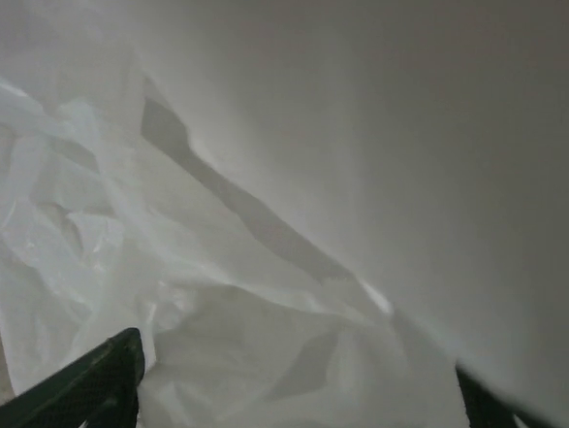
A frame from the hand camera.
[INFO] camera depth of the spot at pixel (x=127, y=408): 85 mm
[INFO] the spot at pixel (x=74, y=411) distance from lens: 66 mm
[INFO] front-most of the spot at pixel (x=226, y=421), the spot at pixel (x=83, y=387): the spot at pixel (x=83, y=387)
